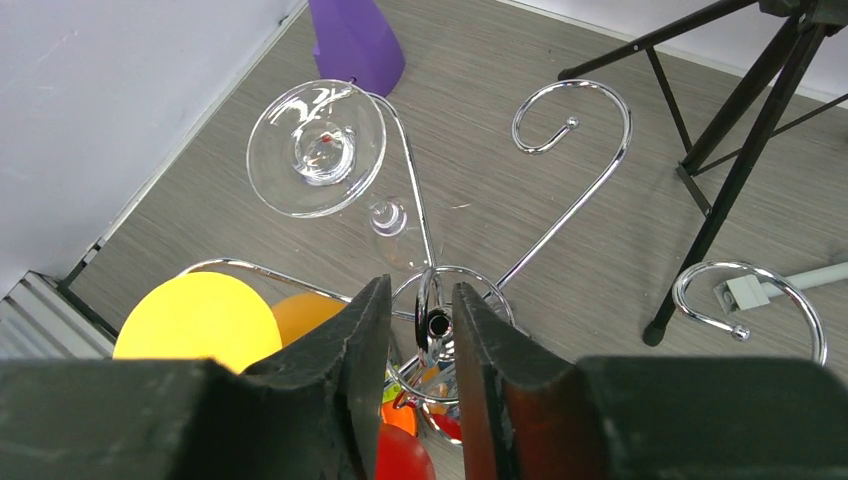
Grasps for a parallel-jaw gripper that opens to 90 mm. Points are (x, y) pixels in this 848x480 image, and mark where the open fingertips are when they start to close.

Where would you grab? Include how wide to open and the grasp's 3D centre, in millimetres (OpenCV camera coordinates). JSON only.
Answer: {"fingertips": [[517, 104], [573, 136]], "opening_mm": 86, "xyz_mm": [153, -157, 559]}

